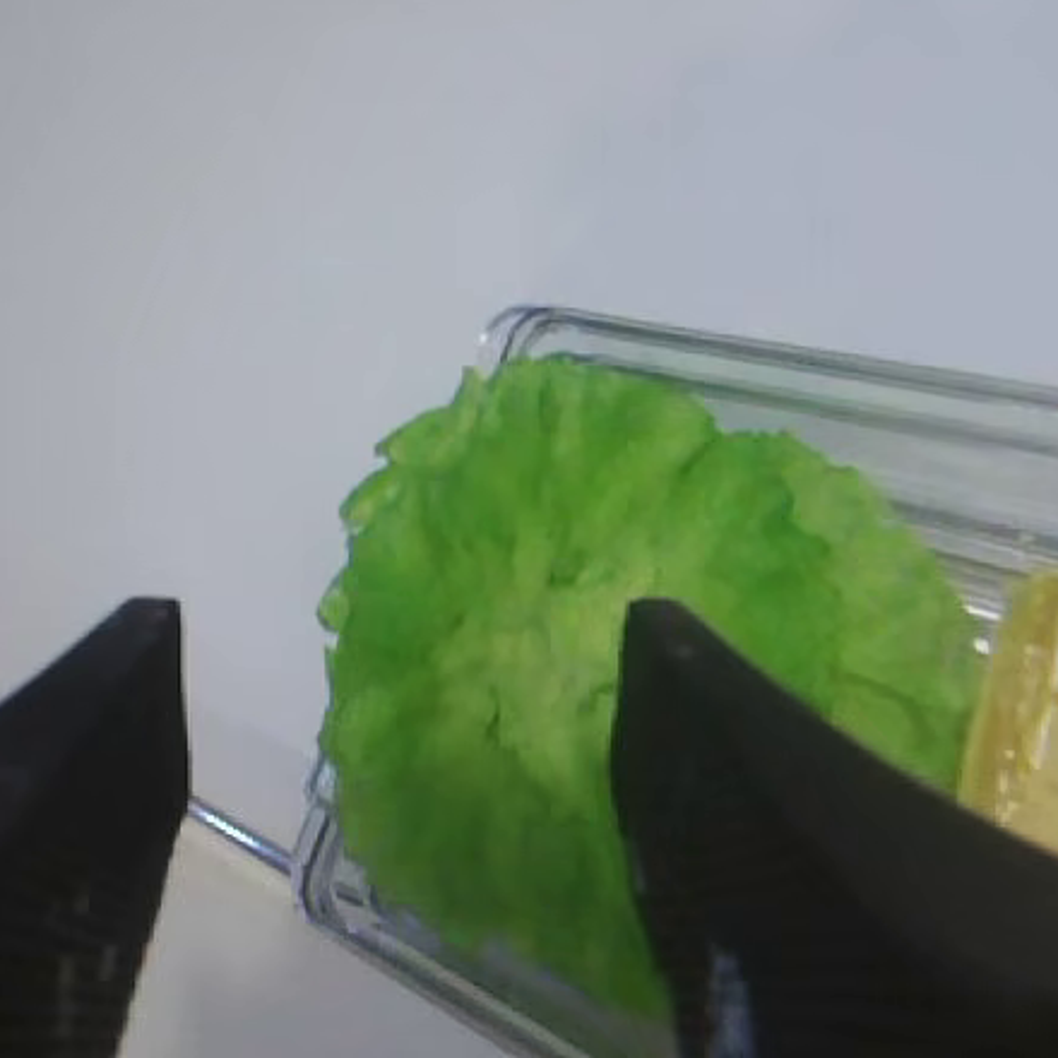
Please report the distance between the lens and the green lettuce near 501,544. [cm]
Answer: 23.5 cm.
